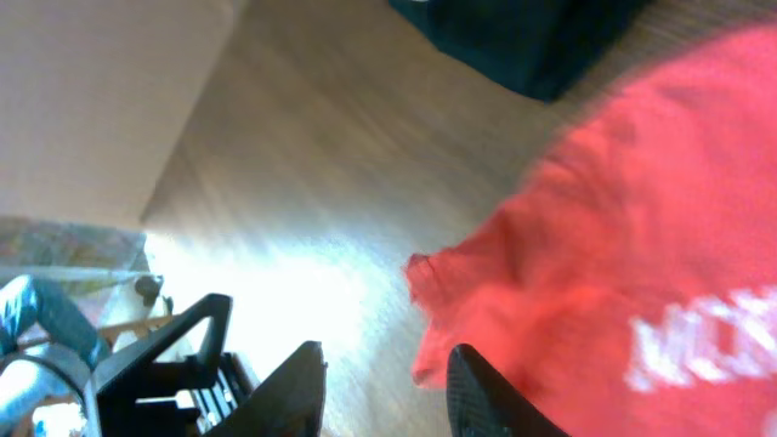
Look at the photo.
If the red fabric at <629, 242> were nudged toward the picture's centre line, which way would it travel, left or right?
left
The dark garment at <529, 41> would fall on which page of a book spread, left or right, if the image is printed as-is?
right
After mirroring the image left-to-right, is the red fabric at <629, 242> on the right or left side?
left
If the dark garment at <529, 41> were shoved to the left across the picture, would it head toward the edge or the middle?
the middle
